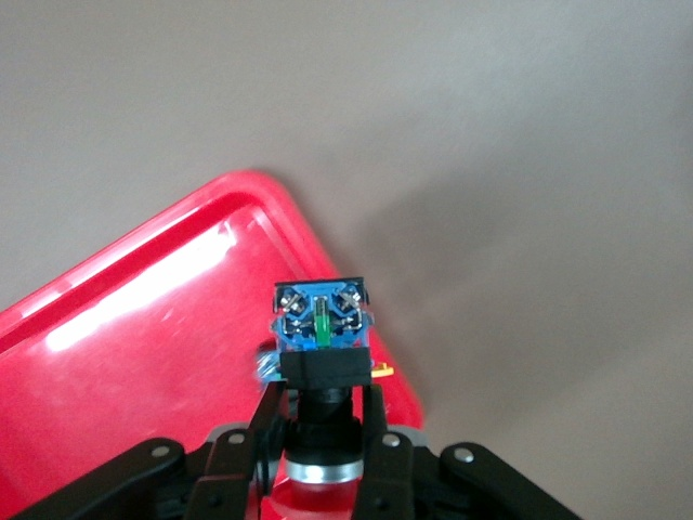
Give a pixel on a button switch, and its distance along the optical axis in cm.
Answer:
(x=322, y=337), 14.5 centimeters
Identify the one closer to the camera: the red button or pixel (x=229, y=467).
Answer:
Not in frame
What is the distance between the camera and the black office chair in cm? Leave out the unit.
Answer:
Not in the image
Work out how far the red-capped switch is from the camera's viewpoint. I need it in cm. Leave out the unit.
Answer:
Can't see any red-capped switch
